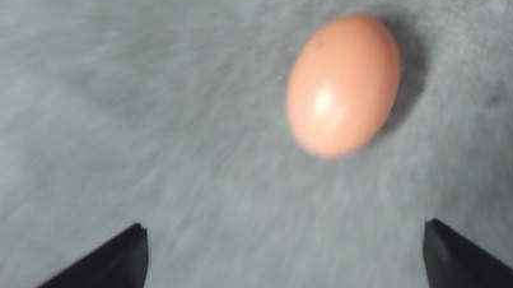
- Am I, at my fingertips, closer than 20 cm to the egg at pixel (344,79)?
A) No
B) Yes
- B) Yes
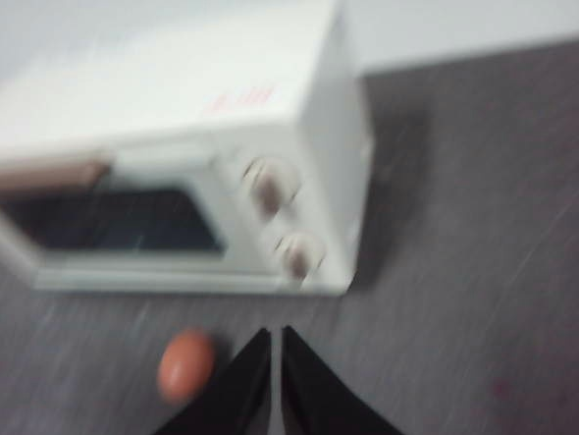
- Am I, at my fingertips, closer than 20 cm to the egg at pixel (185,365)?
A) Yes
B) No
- B) No
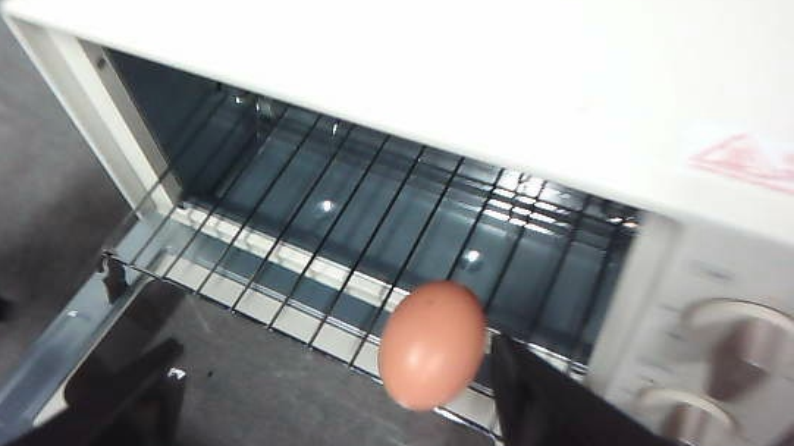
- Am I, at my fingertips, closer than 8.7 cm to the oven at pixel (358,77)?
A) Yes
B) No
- B) No
